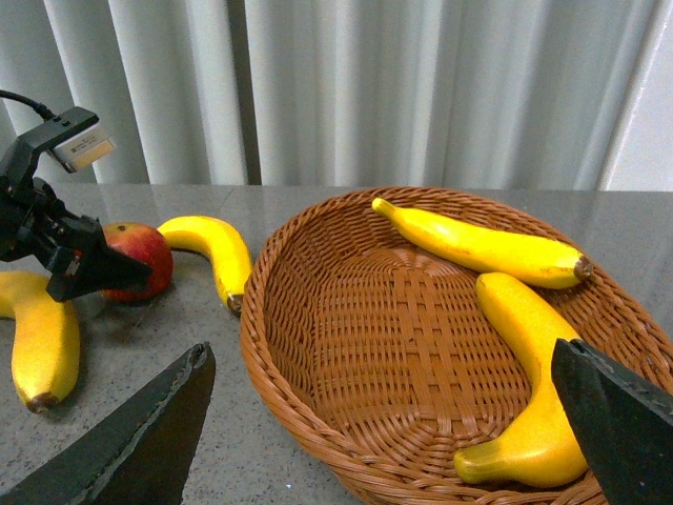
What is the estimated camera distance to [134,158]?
25.95 inches

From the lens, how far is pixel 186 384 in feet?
0.274

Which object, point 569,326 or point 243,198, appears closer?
point 569,326

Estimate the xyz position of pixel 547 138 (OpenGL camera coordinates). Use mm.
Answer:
(318, 181, -630)

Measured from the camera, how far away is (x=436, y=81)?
0.578 meters

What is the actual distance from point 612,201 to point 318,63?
46.5 cm

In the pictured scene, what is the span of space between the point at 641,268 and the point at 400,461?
36.5 centimetres

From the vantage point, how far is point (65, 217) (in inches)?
11.65

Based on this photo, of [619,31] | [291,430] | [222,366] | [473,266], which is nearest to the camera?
[291,430]

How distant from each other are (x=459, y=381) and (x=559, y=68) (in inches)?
20.15

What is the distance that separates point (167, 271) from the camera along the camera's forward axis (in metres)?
0.383

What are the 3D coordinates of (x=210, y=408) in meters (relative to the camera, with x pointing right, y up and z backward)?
(-0.084, -0.101, -0.278)

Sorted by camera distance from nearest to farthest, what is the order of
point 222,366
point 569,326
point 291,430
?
point 291,430
point 569,326
point 222,366

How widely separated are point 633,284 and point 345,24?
0.455m

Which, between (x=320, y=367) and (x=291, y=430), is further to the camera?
(x=320, y=367)

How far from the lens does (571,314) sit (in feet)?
1.028

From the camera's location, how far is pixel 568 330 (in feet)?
0.903

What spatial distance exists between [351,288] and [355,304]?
24 millimetres

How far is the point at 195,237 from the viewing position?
430mm

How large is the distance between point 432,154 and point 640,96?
0.280 meters

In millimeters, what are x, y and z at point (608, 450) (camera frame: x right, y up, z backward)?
(54, -39, -83)

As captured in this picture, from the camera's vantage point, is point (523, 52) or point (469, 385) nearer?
point (469, 385)

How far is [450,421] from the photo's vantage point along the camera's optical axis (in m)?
0.257
